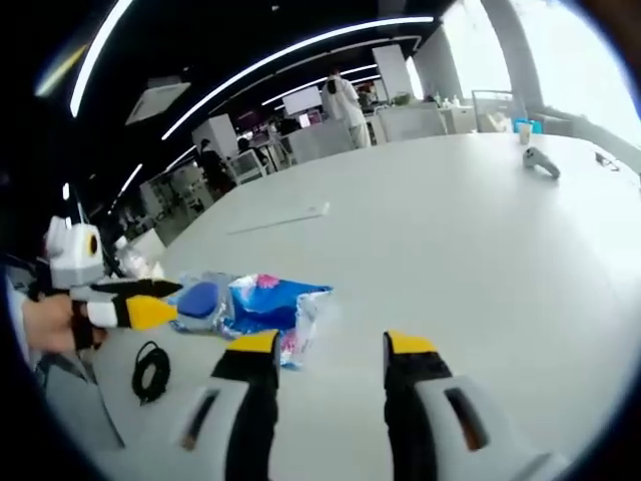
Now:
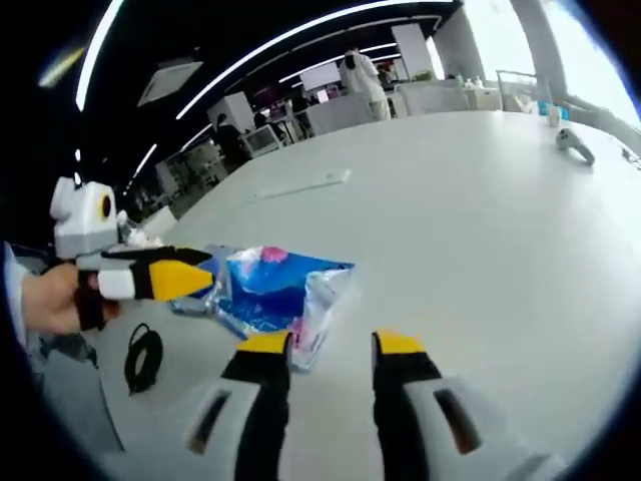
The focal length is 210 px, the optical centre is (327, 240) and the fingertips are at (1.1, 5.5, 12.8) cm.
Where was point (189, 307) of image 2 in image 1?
[194, 325]
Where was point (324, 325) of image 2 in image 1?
[311, 335]
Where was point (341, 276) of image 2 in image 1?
[322, 297]
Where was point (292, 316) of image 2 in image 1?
[287, 328]
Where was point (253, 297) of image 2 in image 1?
[253, 315]
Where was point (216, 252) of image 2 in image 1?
[215, 278]
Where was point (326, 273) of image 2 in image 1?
[311, 294]
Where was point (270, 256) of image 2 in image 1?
[264, 282]
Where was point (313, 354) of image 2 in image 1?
[304, 355]
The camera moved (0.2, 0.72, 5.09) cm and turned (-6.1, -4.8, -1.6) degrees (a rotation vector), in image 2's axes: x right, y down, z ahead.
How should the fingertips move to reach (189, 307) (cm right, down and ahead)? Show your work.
Same point in image 1: (194, 325)
Lens distortion: too large to triangulate
Depth by eye ≈ 22.6 cm
Right of the camera ≈ -18.4 cm
Down from the camera ≈ 8.8 cm
Offset = (right, down, depth) - fingertips = (-18.4, 8.8, 22.6) - (1.1, 5.5, 12.8) = (-19.5, 3.3, 9.8) cm
Between the fingers? no
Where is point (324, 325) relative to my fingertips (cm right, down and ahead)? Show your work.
Same point in image 1: (311, 335)
Lens distortion: too large to triangulate
Depth by eye ≈ 15.5 cm
Right of the camera ≈ -0.3 cm
Down from the camera ≈ 6.6 cm
Offset = (right, down, depth) - fingertips = (-0.3, 6.6, 15.5) - (1.1, 5.5, 12.8) = (-1.4, 1.1, 2.7) cm
Between the fingers? no
